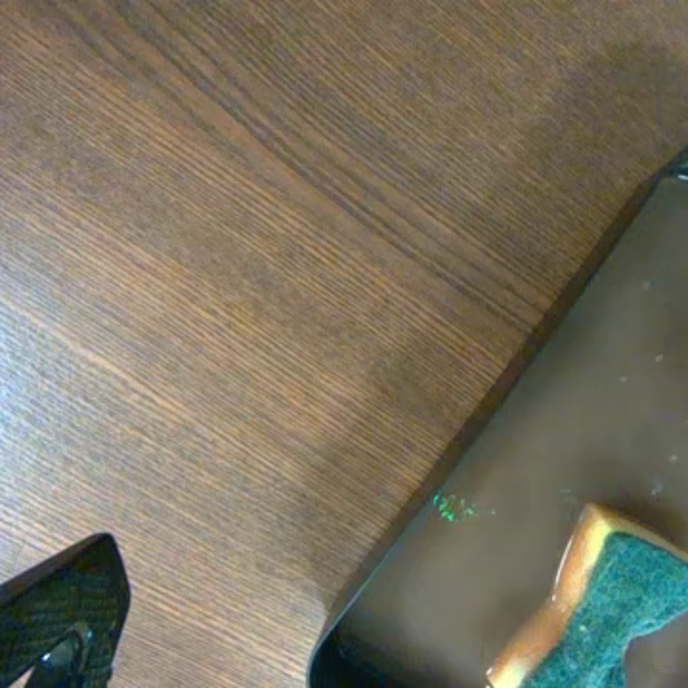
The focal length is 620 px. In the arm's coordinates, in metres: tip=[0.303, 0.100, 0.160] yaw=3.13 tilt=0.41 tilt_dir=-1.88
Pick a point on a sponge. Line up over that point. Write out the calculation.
Sponge: at (610, 608)
Going straight down, the gripper lands at: (382, 399)
Offset right in the image ≈ 0.092 m
Offset up in the image ≈ -0.085 m
Image right, in the arm's axes = (cos(yaw), sin(yaw)) = (cos(3.13), sin(3.13)) = (-1.000, 0.012)
Image up, in the arm's axes = (-sin(yaw), cos(yaw)) = (-0.012, -1.000)
Move = offset right * image right + offset up * image up = 0.092 * (-1.000, 0.012) + (-0.085) * (-0.012, -1.000) = (-0.091, 0.086) m
Goal = tip + move = (0.303, 0.100) + (-0.091, 0.086) = (0.212, 0.186) m
Distance to move = sqrt((-0.091)^2 + 0.086^2) = 0.125 m
Lined up before the move (within 0.02 m)? 0.125 >= 0.02, so no
